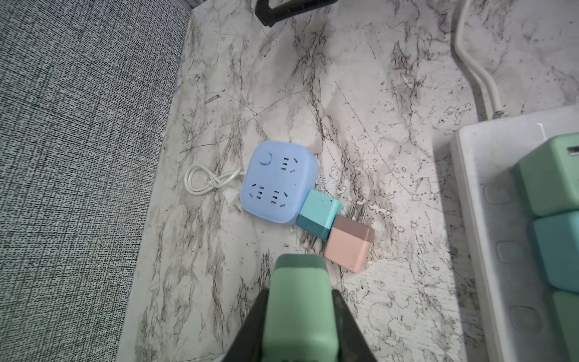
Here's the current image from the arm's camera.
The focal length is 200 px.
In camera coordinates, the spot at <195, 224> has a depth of 0.357 meters.
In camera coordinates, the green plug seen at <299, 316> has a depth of 0.071 meters.
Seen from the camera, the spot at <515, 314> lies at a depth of 0.143 meters.
